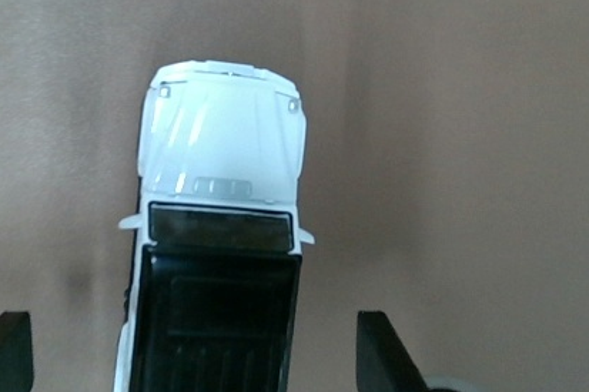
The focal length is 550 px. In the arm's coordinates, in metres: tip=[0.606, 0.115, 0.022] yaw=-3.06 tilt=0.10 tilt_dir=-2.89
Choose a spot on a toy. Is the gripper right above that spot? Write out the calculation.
Toy: at (218, 251)
Spot straight below the gripper: (194, 323)
Error right in the image: about 0.005 m
Error up in the image: about 0.029 m
Image right, in the arm's axes = (cos(yaw), sin(yaw)) = (cos(-3.06), sin(-3.06)) = (-0.997, -0.082)
Image up, in the arm's axes = (-sin(yaw), cos(yaw)) = (0.082, -0.997)
Move = error right * image right + error up * image up = 0.005 * (-0.997, -0.082) + 0.029 * (0.082, -0.997) = (-0.003, -0.029) m
Goal = tip + move = (0.606, 0.115) + (-0.003, -0.029) = (0.603, 0.086) m
Distance to move = sqrt((-0.003)^2 + (-0.029)^2) = 0.029 m
Lined up (within 0.02 m)? 0.029 >= 0.02, so no
